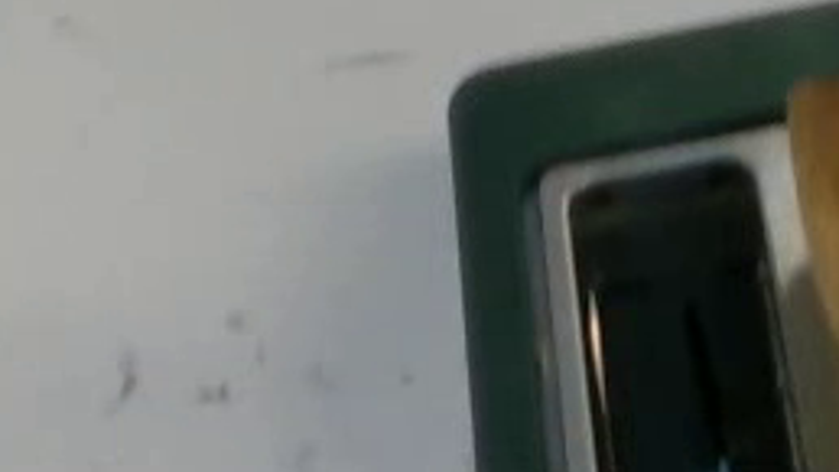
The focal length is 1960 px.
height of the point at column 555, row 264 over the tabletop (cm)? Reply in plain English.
Its height is 15.9 cm.

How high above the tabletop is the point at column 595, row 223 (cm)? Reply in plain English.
It's 14.9 cm up.

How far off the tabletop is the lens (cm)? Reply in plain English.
The camera is at 44.4 cm.

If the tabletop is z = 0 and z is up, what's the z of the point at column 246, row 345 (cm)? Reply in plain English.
Its height is 0.0 cm.

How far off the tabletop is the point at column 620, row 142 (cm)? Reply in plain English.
It's 16.1 cm up.

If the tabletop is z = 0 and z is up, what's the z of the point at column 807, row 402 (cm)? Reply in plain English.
It's 16.2 cm up.

